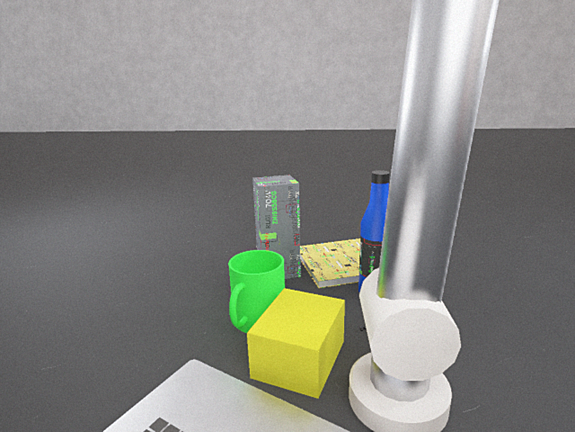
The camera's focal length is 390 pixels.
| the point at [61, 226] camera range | 1128 mm |
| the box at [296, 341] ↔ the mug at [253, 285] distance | 135 mm |
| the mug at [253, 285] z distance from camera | 597 mm |
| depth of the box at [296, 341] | 489 mm |
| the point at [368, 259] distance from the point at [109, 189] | 1180 mm |
